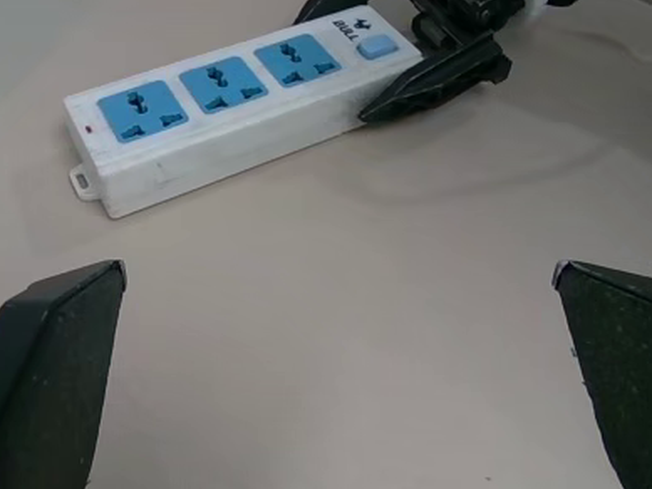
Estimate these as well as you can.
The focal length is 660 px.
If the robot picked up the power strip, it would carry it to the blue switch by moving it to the right in the frame.
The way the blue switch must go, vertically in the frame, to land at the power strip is down.
